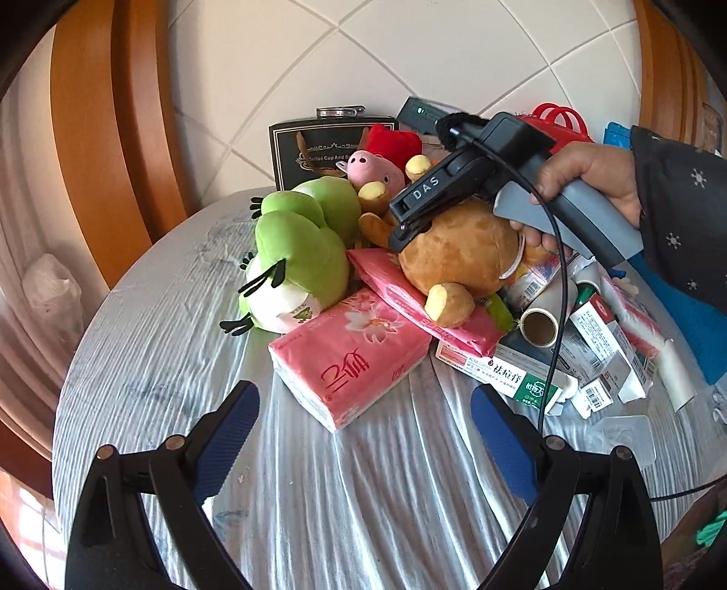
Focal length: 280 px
Prompt: I'd like to know how much farther the spot at (385, 135) is than the spot at (259, 205) from where the camera is. I need it in metres. Roughly is fine. Answer in a sentence.
Response: That's about 0.14 m.

Prompt: what's the gap in depth from the spot at (581, 317) to the spot at (426, 74)
I need it in metres. Roughly is fine. Tell me briefly.
Response: 0.27 m farther.

Prompt: In this picture, how far from the camera is the spot at (292, 204) (metres)? Roughly is fine. Tell me briefly.
Response: 0.24 m, roughly.

